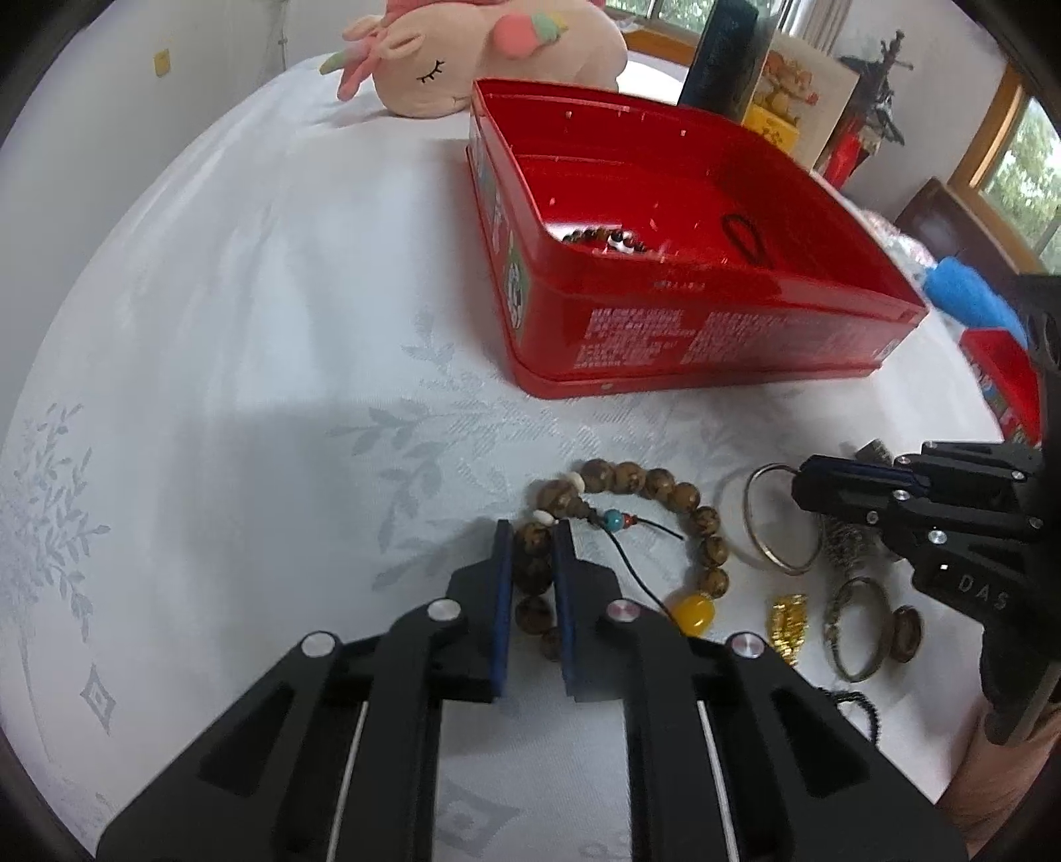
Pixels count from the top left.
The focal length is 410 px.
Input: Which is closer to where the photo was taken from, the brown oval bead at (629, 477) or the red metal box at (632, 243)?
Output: brown oval bead
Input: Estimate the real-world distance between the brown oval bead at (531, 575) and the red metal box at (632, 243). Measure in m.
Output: 0.183
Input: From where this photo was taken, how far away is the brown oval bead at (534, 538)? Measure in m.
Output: 0.123
